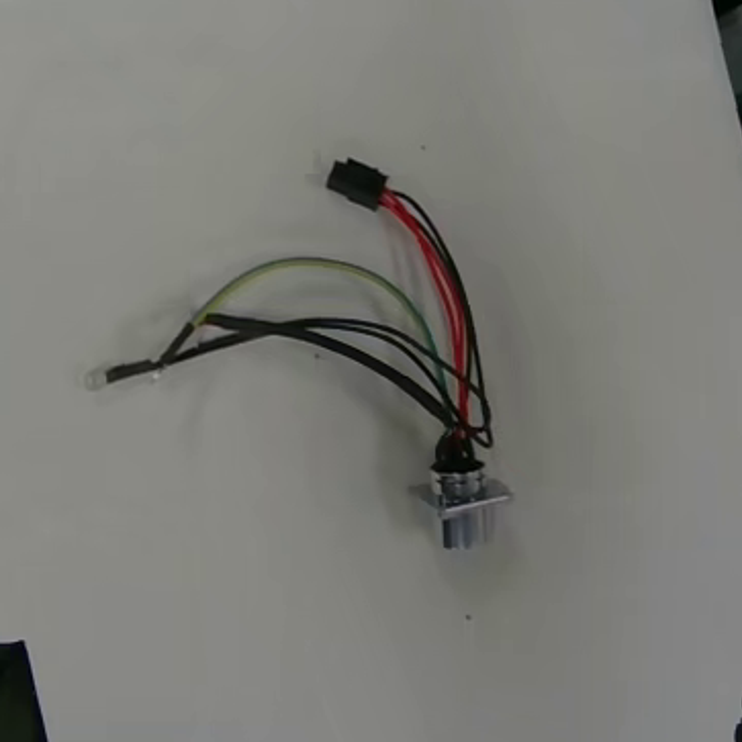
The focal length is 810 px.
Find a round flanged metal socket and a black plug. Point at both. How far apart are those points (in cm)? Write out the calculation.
Round flanged metal socket: pixel (465, 497), depth ≈ 30.0 cm
Black plug: pixel (356, 178), depth ≈ 34.8 cm
Offset across the image ≈ 13.4 cm
Depth offset = 34.8 - 30.0 = 4.8 cm
Distance = √(offset across the image² + depth offset²) = √(13.4² + 4.8²) = 14.2 cm
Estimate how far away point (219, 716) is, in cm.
28.4
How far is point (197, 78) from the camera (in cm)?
35.7
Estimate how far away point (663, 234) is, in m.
0.378
